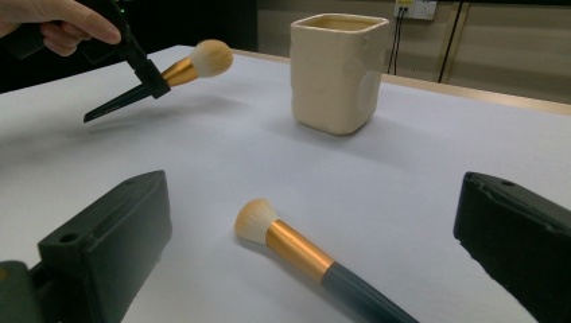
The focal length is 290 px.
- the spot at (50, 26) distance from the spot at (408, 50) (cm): 143.1
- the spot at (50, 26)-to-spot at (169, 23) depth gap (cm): 107.9
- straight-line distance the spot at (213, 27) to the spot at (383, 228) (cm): 145.3
